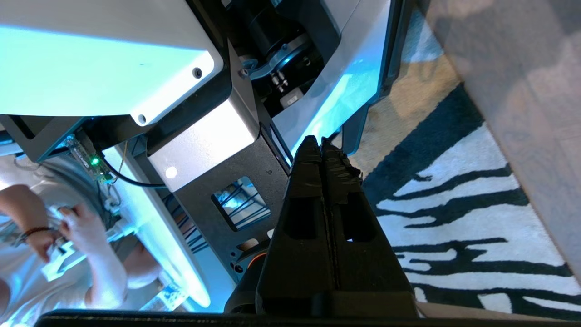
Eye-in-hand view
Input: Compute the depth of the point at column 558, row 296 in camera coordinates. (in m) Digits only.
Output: 0.643
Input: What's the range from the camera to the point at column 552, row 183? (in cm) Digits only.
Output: 54.3
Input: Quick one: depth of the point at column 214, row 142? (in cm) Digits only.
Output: 31.7
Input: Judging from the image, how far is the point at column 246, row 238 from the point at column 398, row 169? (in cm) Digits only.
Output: 51.4
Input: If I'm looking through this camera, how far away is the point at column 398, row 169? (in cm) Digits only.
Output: 74.2
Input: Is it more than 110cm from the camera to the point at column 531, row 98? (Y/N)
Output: N
